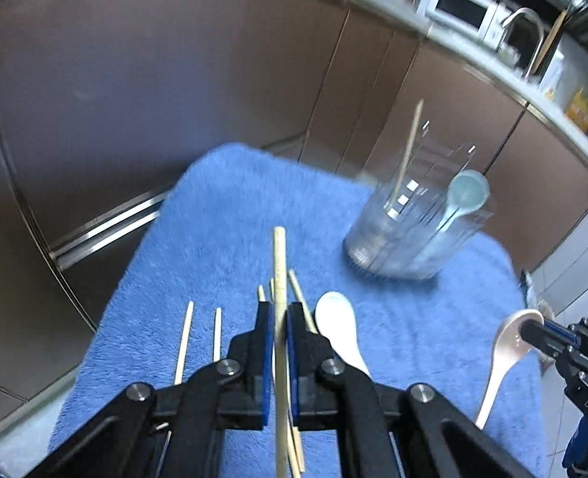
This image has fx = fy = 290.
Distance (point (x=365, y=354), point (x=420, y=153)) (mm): 220
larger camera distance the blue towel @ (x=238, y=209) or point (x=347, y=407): blue towel @ (x=238, y=209)
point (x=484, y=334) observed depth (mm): 324
